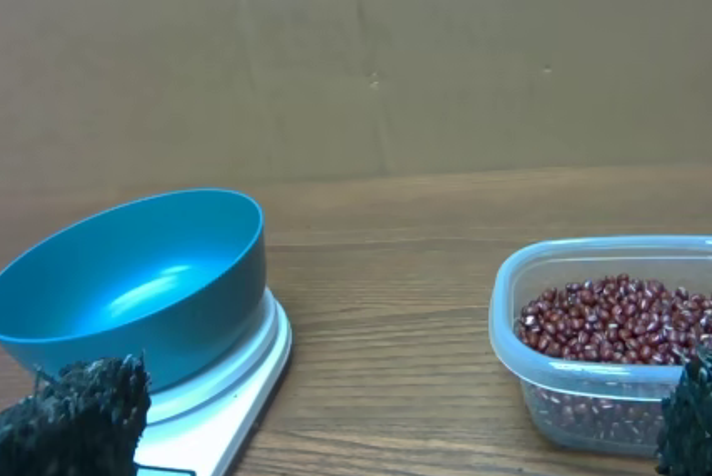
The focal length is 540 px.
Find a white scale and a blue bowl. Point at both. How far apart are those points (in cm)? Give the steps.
White scale: at (205, 413), depth ≈ 31.5 cm
Blue bowl: at (142, 281), depth ≈ 40.8 cm
Offset across the image ≈ 10.4 cm
Depth offset = 40.8 - 31.5 = 9.3 cm
Total distance = √(offset across the image² + depth offset²) = √(10.4² + 9.3²) = 14.0 cm
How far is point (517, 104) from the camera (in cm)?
59.5
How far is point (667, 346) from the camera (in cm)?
27.9
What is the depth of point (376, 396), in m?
0.342
